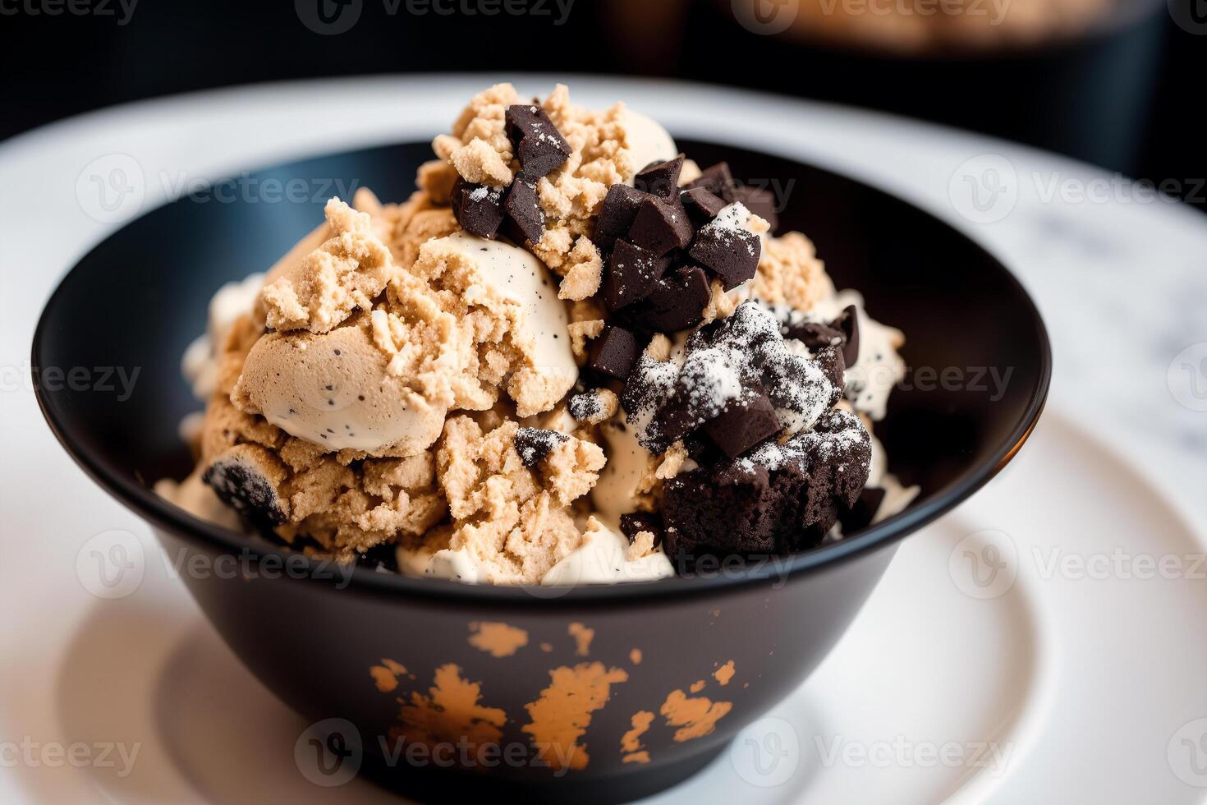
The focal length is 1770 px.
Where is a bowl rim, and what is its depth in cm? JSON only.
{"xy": [552, 594], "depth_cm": 23.8}
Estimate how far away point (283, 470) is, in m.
0.286
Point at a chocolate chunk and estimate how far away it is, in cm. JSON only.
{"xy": [769, 493], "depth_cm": 27.2}
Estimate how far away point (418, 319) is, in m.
0.278
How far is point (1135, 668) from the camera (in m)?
0.307
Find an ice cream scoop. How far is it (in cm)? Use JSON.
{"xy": [338, 393], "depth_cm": 27.2}
